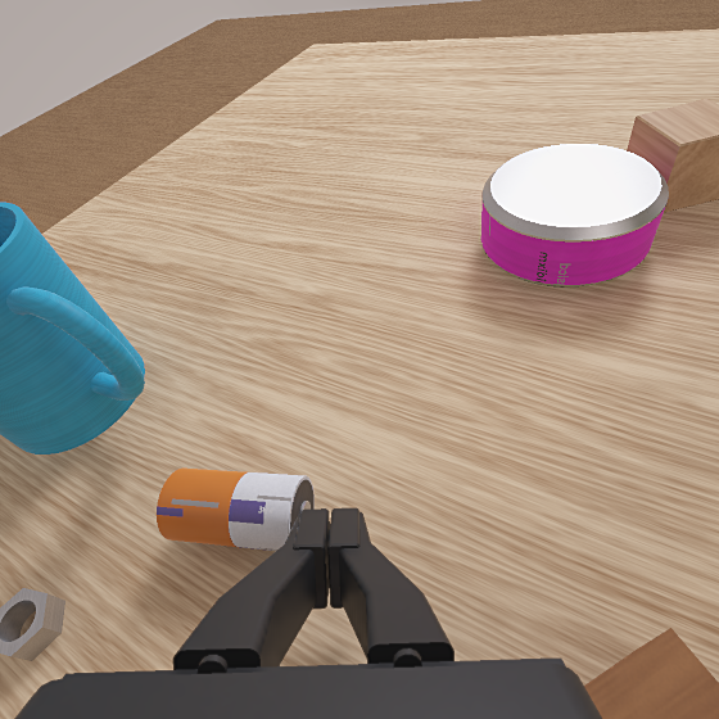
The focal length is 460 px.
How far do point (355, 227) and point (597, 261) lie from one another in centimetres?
14.6

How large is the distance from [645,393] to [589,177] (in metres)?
0.111

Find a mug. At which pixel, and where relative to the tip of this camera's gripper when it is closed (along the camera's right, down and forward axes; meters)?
(46, 358), offset (-0.118, -0.055, 0.044)

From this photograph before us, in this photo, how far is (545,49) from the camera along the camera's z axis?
0.435 m

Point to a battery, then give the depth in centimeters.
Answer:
[233,507], 15.5 centimeters

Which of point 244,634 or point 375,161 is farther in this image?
point 375,161

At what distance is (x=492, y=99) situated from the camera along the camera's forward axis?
1.259 ft

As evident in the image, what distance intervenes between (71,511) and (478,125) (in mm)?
366

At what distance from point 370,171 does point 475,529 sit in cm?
27.0

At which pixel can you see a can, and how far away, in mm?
(571, 213), 210 mm

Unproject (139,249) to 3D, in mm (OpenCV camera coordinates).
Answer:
(-156, -78, 326)

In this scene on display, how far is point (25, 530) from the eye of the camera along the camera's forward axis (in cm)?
19.2

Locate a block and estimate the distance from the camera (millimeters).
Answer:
(682, 150), 225 millimeters

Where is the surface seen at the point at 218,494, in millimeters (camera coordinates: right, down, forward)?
(-48, 47, 158)

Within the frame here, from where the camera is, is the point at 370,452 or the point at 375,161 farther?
the point at 375,161

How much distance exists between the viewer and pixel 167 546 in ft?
0.580

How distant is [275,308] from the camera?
0.257 metres

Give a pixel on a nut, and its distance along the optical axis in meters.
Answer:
[40,629], 0.155 meters

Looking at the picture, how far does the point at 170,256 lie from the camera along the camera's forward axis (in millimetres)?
313

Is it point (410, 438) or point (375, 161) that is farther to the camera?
point (375, 161)

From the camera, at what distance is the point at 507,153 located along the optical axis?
0.323 metres

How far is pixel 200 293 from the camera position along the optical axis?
0.915 feet
